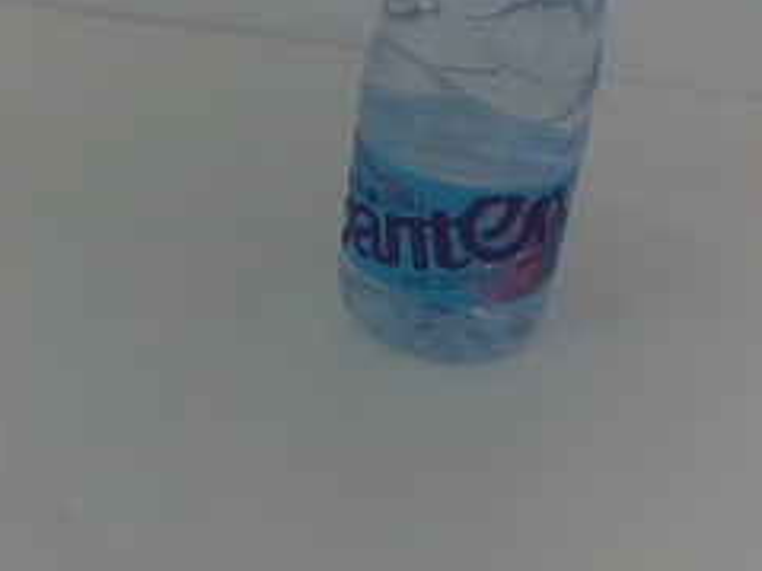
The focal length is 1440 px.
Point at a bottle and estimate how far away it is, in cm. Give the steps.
Position in the image: (483, 65)
Edge pixels: (372, 44), (594, 86)
Size in pixels = sqrt((594 - 372)^2 + (86 - 44)^2) = 226 px
Actual size: about 6.3 cm
Depth = focal length * actual size / size in pixels = 1440 * 6.3 / 226 = 40.1 cm
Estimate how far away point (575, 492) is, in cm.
38.5
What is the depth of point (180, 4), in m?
0.63
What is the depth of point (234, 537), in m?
0.35
